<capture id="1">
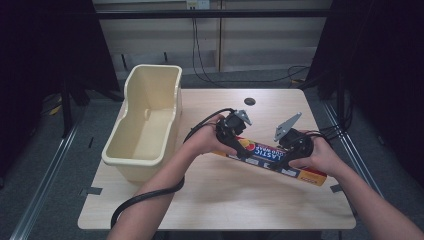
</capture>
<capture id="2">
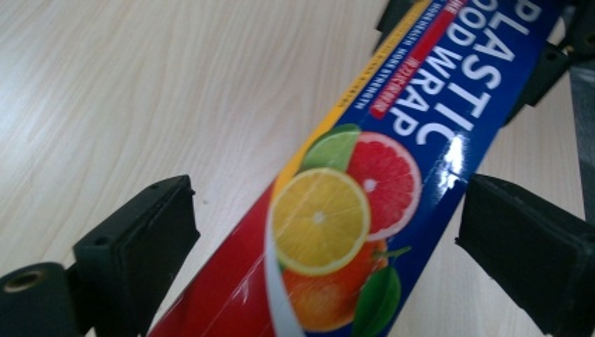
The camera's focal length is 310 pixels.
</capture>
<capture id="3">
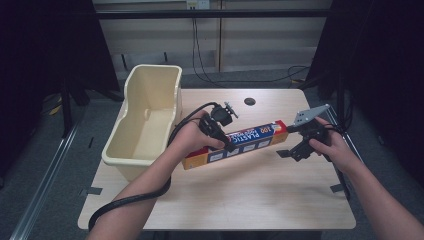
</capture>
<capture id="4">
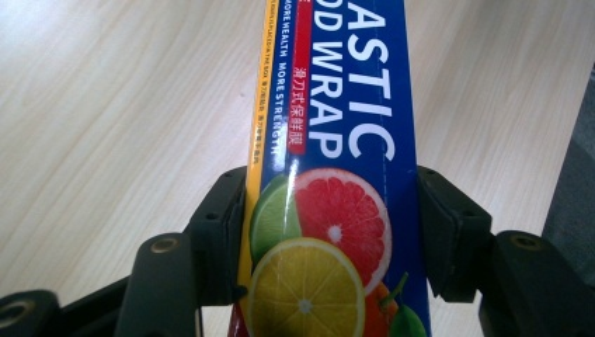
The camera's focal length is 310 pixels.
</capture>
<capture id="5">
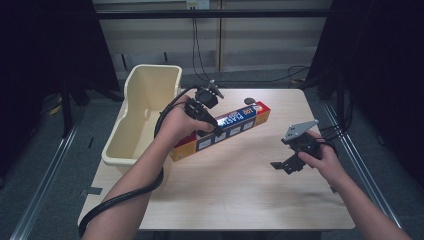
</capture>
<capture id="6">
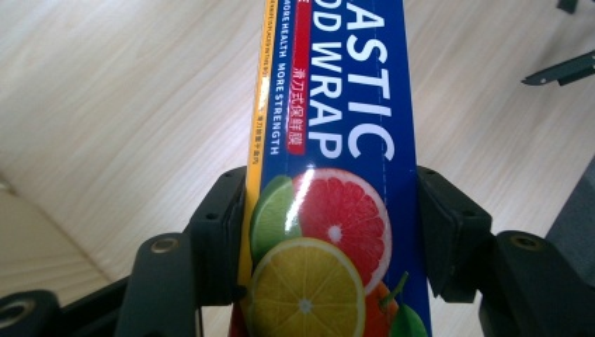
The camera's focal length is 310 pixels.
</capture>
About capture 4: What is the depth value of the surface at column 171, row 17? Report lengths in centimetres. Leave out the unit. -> 26.0
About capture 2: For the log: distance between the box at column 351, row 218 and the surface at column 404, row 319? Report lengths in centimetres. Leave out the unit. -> 14.7
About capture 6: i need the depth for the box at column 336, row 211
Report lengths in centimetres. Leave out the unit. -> 8.4
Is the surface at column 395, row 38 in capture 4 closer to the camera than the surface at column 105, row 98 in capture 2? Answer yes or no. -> Yes
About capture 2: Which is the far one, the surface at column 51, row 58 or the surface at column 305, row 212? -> surface at column 51, row 58
